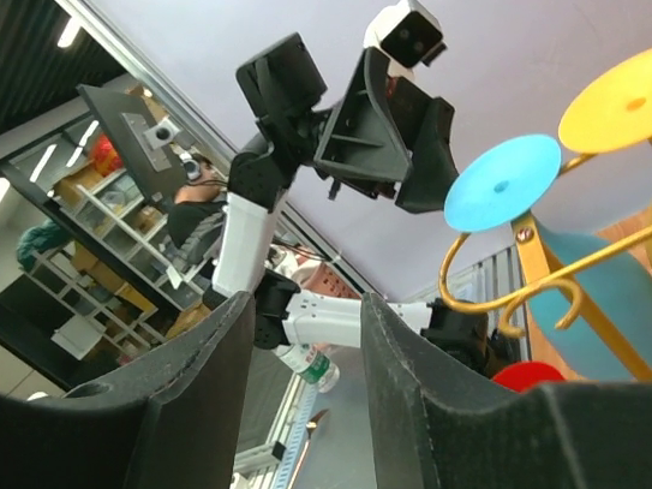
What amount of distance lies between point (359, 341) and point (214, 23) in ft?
1.811

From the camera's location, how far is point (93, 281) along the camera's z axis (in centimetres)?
413.4

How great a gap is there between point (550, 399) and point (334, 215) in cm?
87.6

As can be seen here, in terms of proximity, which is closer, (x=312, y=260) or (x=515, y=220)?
(x=515, y=220)

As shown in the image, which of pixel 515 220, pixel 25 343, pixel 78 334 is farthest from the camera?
pixel 78 334

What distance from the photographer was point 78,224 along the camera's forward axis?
3.993 meters

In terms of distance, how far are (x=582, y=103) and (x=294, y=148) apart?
0.262m

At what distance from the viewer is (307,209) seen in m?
0.915

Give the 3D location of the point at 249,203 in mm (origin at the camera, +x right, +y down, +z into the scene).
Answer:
(-83, -44, 509)

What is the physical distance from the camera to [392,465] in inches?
3.38

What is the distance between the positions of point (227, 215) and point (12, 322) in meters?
3.974

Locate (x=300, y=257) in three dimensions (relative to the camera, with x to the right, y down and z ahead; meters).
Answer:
(-0.049, 0.026, 0.919)

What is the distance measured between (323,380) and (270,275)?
346 mm

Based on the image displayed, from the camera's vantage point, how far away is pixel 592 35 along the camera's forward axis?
0.622 metres

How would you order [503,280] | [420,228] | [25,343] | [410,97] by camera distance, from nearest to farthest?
[410,97] → [503,280] → [420,228] → [25,343]

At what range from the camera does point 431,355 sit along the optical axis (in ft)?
0.306

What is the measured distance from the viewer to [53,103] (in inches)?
170.46

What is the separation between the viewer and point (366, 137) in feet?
1.119

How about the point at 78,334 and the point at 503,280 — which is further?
the point at 78,334

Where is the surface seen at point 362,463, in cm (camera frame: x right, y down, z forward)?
(5.5, 33.4, 71.3)

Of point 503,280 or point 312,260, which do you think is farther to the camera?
point 312,260

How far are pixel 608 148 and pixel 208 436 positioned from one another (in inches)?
8.74

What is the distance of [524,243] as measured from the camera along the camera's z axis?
0.230 metres
